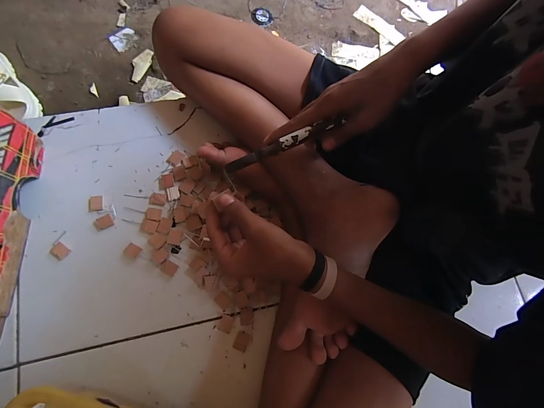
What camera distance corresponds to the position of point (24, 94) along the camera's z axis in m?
0.606

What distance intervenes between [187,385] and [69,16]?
89.8cm

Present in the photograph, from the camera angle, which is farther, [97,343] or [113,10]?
[113,10]

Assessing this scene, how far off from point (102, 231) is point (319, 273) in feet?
1.163

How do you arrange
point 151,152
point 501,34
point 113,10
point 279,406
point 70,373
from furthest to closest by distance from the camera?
point 113,10
point 151,152
point 70,373
point 279,406
point 501,34

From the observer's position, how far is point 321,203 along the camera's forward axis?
38.9 centimetres

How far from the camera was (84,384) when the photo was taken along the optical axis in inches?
16.17

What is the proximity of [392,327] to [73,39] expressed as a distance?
889 mm

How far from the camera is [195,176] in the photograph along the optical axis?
50.1cm

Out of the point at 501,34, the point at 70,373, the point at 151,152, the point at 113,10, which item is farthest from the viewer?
the point at 113,10

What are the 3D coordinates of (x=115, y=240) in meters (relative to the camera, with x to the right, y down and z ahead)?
(-0.249, 0.058, 0.463)

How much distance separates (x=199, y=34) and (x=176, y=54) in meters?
0.051

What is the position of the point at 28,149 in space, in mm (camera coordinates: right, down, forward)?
(-383, -86, 458)

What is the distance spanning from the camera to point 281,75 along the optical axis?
44.3 cm

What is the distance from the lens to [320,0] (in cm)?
74.8

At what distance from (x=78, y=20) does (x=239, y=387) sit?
2.954ft

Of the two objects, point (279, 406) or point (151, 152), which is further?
point (151, 152)

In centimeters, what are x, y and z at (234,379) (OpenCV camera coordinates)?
(-5.4, 25.5, 42.3)

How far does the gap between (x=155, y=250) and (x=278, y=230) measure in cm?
24.5

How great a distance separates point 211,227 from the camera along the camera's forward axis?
33.9 centimetres

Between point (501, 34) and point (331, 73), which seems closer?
point (501, 34)

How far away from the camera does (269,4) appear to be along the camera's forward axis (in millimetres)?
731

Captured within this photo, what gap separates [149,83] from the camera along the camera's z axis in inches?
26.41
